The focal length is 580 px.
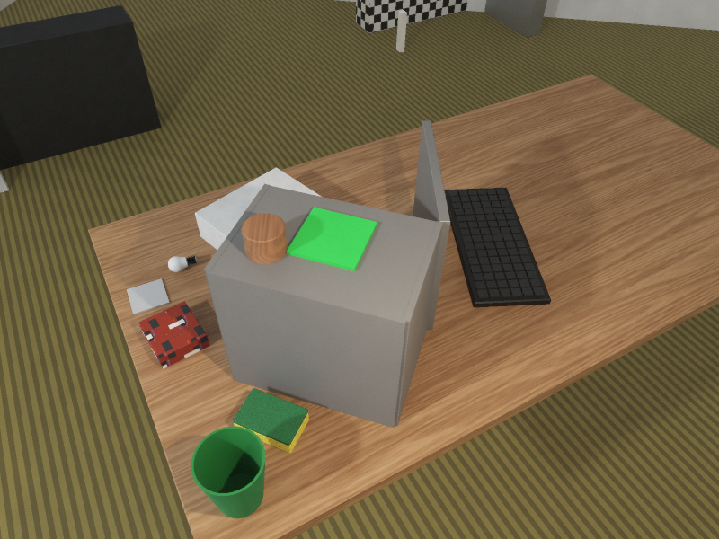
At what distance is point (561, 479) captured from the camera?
5.226ft

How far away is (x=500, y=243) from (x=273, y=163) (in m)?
1.733

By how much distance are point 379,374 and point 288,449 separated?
0.169 m

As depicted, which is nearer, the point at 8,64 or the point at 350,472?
the point at 350,472

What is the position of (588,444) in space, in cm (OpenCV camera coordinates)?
(66.2, 50.6, 166.6)

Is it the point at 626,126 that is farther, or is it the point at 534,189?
the point at 626,126

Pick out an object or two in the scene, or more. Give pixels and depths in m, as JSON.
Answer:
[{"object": "tile", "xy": [332, 238], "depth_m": 0.724}, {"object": "box", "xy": [174, 334], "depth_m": 0.880}, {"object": "bulb", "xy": [181, 262], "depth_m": 0.995}, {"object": "keyboard", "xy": [494, 249], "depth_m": 1.038}]

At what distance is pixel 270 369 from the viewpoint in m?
0.801

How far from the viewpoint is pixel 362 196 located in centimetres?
116.0

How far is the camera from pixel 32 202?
7.827 ft

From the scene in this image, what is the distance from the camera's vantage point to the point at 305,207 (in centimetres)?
77.3

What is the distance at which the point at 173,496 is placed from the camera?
5.080 feet

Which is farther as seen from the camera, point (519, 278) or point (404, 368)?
point (519, 278)

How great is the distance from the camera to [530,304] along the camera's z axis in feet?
3.161

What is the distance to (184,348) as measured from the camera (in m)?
0.868

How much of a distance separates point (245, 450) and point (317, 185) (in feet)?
2.014

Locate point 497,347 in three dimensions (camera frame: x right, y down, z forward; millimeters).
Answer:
(217, 122, 905)

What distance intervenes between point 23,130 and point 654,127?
2.427 metres
